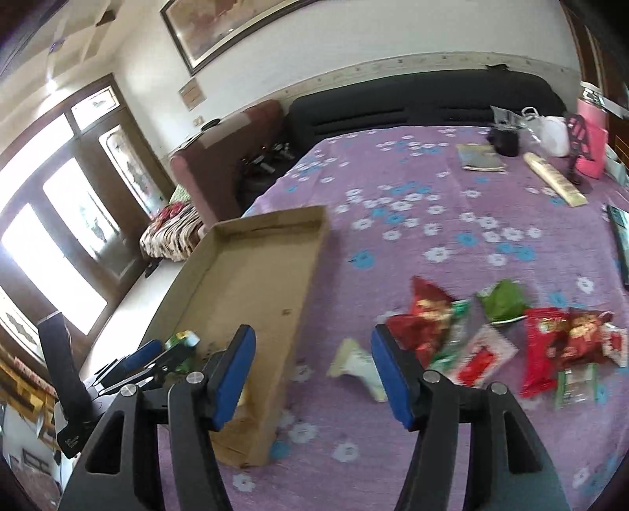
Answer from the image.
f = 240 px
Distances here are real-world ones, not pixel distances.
The spot at pixel [210, 143] lies at a distance from the spot at pixel [378, 190] of about 1182 millimeters.
When the spot at pixel [378, 190] and the spot at pixel [210, 143] are compared by distance to the camera, the closer is the spot at pixel [378, 190].
The spot at pixel [378, 451] appears at a camera distance of 134 millimeters.
Relative to the camera, the spot at pixel [339, 322] sits at a depth of 229 millimeters.
The spot at pixel [223, 375] appears at a camera distance of 77 millimeters.
The distance separating the spot at pixel [223, 375] and the spot at pixel [165, 159] is roughly 3460 millimeters.
The picture puts the spot at pixel [166, 180] at a depth of 2689 millimeters.
The picture puts the spot at pixel [165, 159] at a depth of 2540 millimeters.
